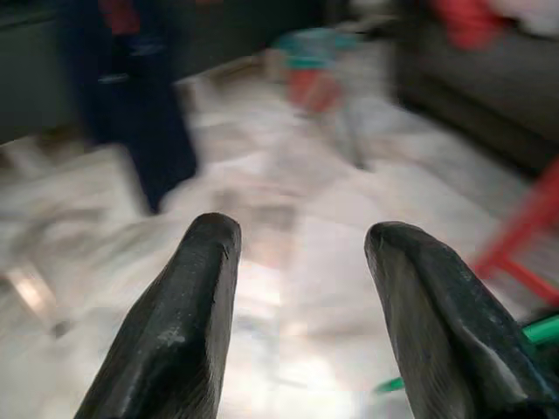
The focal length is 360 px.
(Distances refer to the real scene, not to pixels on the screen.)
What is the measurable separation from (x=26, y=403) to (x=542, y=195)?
1280 millimetres

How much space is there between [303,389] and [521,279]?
59.7 centimetres

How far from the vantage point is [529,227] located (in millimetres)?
837

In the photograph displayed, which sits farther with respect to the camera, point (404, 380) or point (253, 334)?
point (253, 334)

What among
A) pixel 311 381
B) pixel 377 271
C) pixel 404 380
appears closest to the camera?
pixel 404 380

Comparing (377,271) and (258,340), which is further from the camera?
(258,340)

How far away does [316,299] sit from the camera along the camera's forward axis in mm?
920

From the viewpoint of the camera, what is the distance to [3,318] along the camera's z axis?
92.7cm

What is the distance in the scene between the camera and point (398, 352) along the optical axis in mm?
79

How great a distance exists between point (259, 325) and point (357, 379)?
26.4 cm

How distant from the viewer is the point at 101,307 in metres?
0.92

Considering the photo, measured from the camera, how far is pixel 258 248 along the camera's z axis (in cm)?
102.1

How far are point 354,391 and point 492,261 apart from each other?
47.6 centimetres

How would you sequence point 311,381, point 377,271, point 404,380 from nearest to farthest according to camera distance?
point 404,380 < point 377,271 < point 311,381

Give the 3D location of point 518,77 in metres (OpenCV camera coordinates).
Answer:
(0.639, -0.359, 0.950)

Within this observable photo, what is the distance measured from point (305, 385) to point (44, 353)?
64.3 cm

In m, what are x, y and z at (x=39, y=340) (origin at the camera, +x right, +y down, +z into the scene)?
(-0.612, 0.330, 0.885)

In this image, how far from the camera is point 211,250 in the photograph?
7.2 centimetres

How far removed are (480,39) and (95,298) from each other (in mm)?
1286

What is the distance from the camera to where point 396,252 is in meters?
0.08

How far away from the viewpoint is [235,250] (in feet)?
0.30

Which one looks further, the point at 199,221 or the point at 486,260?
the point at 486,260

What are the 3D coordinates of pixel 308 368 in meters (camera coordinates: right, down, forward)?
(0.062, 0.376, 0.829)
